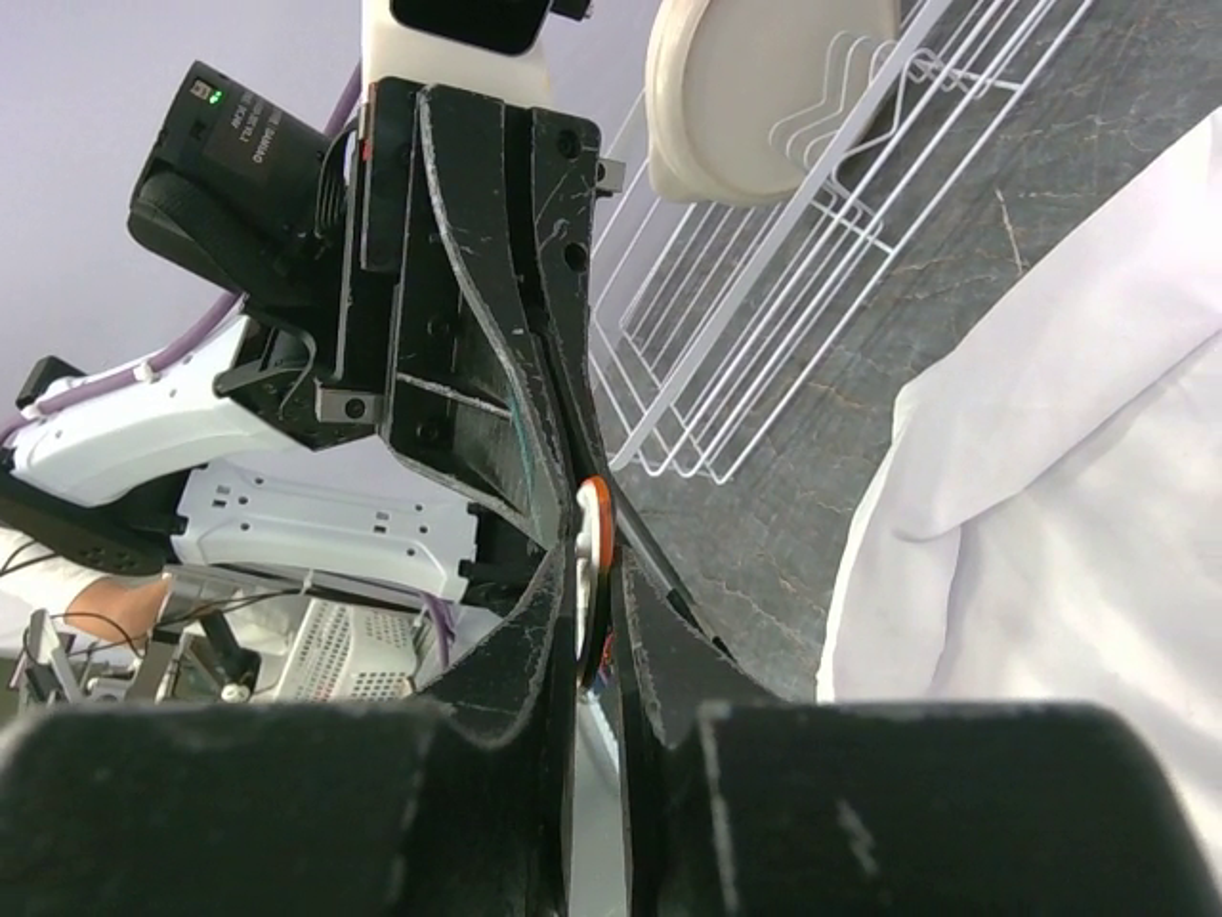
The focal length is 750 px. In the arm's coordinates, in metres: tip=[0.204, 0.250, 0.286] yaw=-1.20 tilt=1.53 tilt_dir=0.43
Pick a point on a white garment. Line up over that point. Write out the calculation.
White garment: at (1033, 554)
Spot straight below the gripper: (598, 564)
Error right in the image ≈ -0.020 m (measured in the arm's xy plane; from this camera angle, the point appears right of the landing spot)
Error up in the image ≈ 0.095 m
Image right, in the arm's axes = (cos(yaw), sin(yaw)) = (cos(-1.20), sin(-1.20)) = (0.362, -0.932)
Image up, in the arm's axes = (-sin(yaw), cos(yaw)) = (0.932, 0.362)
Move = error right × image right + error up × image up = -0.020 × (0.362, -0.932) + 0.095 × (0.932, 0.362) = (0.081, 0.053) m
Goal = tip + move = (0.204, 0.250) + (0.081, 0.053) = (0.285, 0.303) m
Distance to move = √(0.081² + 0.053²) = 0.097 m
Lined up before the move (within 0.02 m)? 0.097 ≥ 0.02, so no
